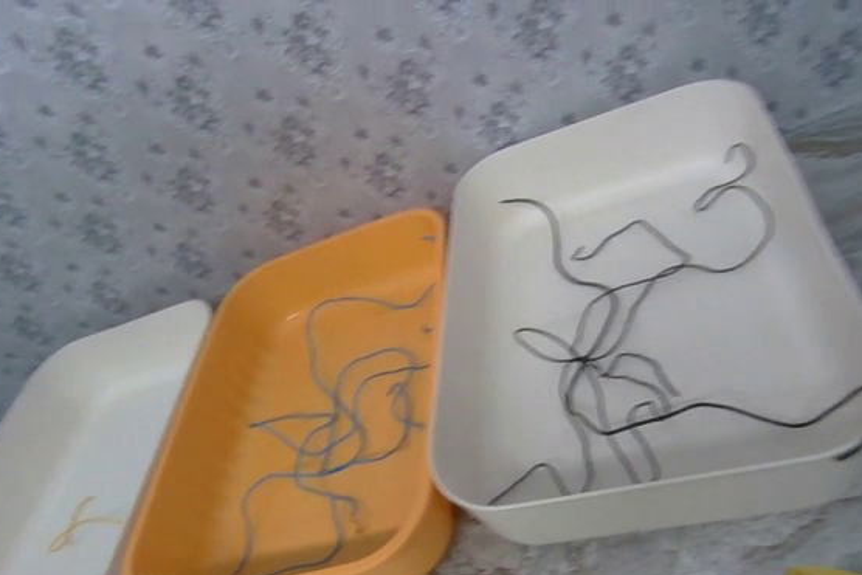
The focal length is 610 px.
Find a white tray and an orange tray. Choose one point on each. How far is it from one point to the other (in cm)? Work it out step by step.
White tray: pixel (774, 337), depth ≈ 41.2 cm
Orange tray: pixel (253, 375), depth ≈ 59.6 cm
Gap in the image plane ≈ 42.4 cm
Depth gap = 59.6 - 41.2 = 18.4 cm
Total distance = √(gap in the image plane² + depth gap²) = √(42.4² + 18.4²) = 46.2 cm
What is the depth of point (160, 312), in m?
0.629
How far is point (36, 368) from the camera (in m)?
0.737
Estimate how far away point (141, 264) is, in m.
0.633
